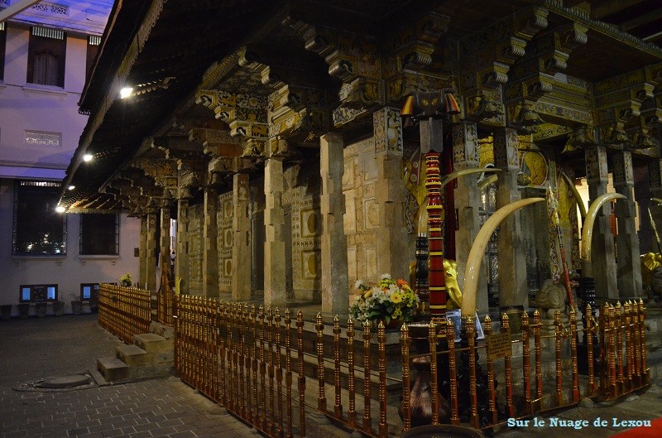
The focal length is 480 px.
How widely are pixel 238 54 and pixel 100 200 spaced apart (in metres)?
16.2

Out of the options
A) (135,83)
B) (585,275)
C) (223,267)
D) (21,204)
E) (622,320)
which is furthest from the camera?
(21,204)

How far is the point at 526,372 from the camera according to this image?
4.11 meters

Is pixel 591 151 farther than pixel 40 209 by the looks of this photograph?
No

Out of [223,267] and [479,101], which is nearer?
[479,101]

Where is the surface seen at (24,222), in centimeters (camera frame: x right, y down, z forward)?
(-1370, 15, 2136)

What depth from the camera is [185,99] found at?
9.30 meters

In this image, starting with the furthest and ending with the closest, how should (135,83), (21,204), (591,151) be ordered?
1. (21,204)
2. (591,151)
3. (135,83)

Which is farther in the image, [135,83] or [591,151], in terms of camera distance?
[591,151]

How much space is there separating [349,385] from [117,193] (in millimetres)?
17461

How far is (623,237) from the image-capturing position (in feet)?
33.8

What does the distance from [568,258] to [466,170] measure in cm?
690

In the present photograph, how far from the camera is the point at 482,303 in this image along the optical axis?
7.44m

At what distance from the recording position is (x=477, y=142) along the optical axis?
25.6ft

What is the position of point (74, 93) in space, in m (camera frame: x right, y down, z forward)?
(-11.94, -5.82, 22.28)

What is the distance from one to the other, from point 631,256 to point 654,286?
72 cm

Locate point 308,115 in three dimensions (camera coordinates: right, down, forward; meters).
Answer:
(-0.37, -1.70, 7.88)

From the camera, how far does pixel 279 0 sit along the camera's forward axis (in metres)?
6.12

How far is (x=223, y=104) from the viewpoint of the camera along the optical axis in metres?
8.85

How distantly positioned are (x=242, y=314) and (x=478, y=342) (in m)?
2.86

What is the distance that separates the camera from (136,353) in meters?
7.55

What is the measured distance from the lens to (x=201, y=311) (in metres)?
6.15

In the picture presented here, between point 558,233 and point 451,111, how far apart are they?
8.96ft
